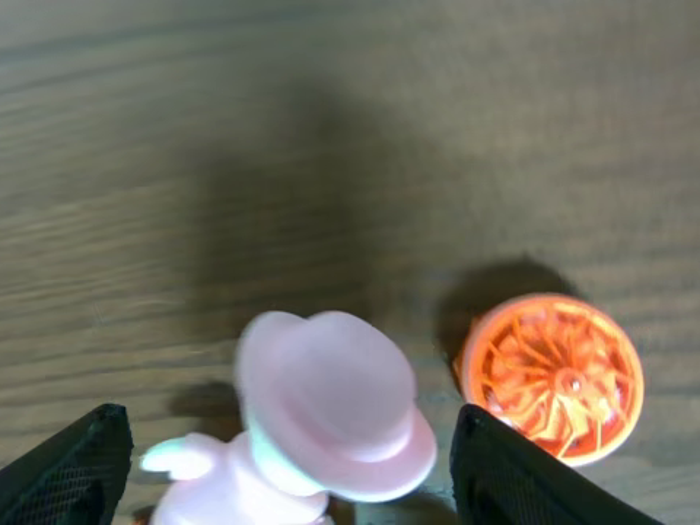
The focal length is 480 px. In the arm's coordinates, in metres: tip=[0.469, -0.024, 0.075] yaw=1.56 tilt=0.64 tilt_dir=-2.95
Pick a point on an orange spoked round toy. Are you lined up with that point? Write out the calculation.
Orange spoked round toy: at (549, 365)
Spot straight below the gripper: (294, 410)
Error right in the image ≈ 0.074 m
Error up in the image ≈ 0.012 m
Image right, in the arm's axes = (cos(yaw), sin(yaw)) = (cos(1.56), sin(1.56)) = (0.011, 1.000)
Image up, in the arm's axes = (-sin(yaw), cos(yaw)) = (-1.000, 0.011)
Move = error right · image right + error up · image up = 0.074 · (0.011, 1.000) + 0.012 · (-1.000, 0.011) = (-0.011, 0.074) m
New position = tip + move = (0.469, -0.024) + (-0.011, 0.074) = (0.458, 0.050) m
Distance to move = √((-0.011)² + 0.074²) = 0.075 m
Lined up (within 0.02 m)? 0.075 ≥ 0.02, so no
